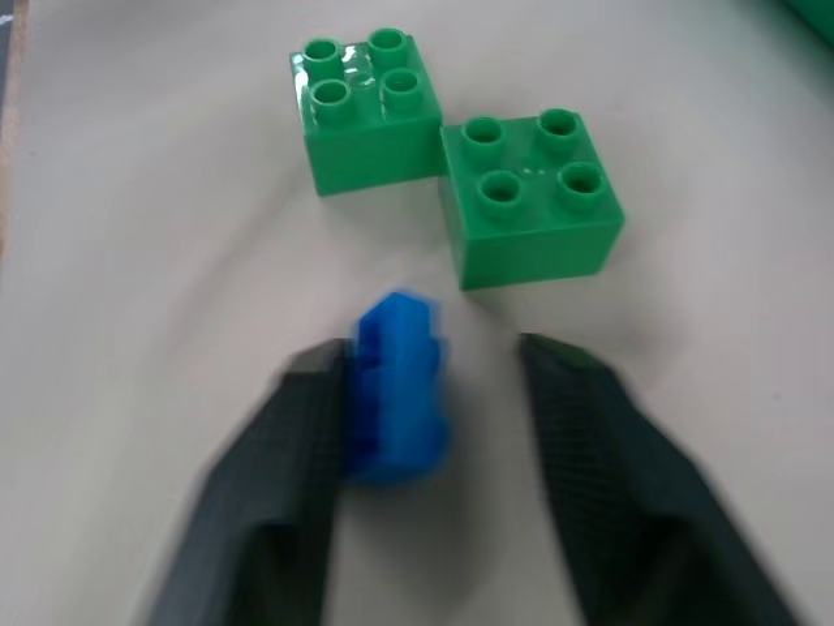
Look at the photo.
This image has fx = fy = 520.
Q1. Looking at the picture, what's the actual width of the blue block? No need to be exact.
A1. 15mm

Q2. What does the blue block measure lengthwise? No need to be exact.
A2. 32mm

